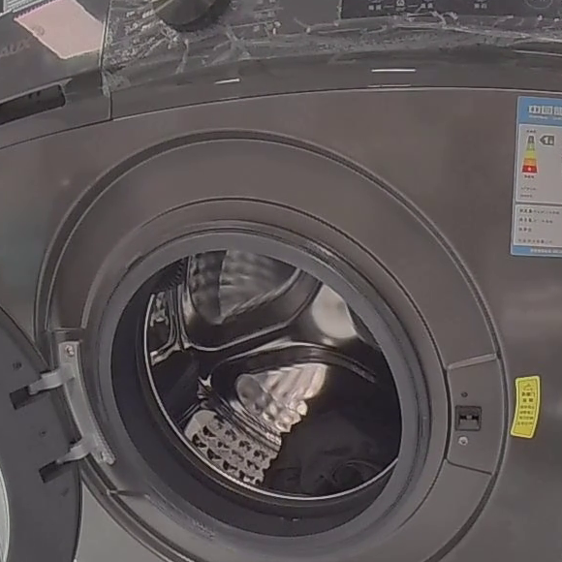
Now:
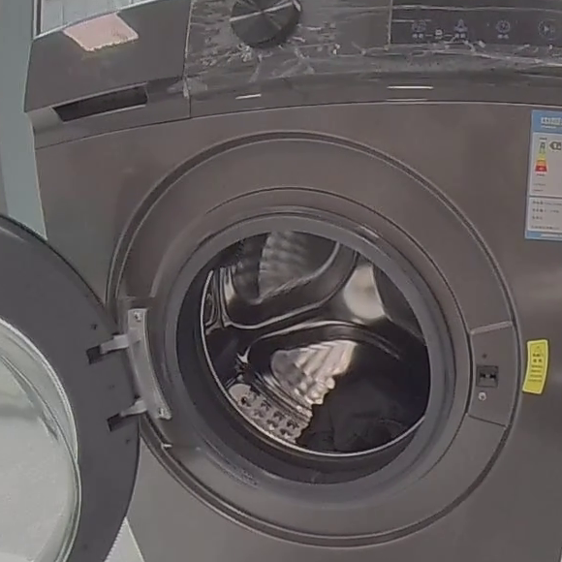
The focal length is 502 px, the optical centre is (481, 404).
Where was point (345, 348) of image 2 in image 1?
[316, 370]
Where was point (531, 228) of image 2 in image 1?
[518, 242]
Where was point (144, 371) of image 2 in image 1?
[82, 411]
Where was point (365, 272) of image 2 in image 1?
[331, 291]
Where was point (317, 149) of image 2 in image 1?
[259, 151]
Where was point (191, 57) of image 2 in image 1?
[111, 47]
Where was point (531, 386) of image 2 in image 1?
[520, 429]
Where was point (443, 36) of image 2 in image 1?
[406, 7]
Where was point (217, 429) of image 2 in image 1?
[165, 475]
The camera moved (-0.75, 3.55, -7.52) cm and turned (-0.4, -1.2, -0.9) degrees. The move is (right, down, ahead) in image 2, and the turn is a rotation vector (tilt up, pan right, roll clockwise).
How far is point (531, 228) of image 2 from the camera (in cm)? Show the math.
Match in image 1: (518, 242)
Lens distortion: too large to triangulate
Depth by eye: about 42.5 cm
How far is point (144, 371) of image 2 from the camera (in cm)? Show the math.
Match in image 1: (82, 411)
Lens distortion: too large to triangulate
Depth by eye: about 50.2 cm
